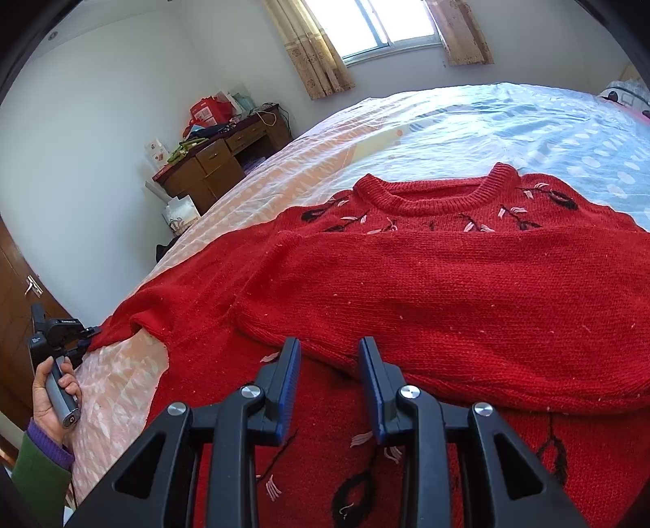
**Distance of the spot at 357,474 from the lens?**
3.2 inches

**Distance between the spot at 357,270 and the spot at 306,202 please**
6.7 inches

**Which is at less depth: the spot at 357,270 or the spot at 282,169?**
the spot at 357,270

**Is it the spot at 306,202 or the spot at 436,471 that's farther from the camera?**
the spot at 306,202

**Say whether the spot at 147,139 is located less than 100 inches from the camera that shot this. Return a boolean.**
true

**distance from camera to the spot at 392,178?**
10.6 inches

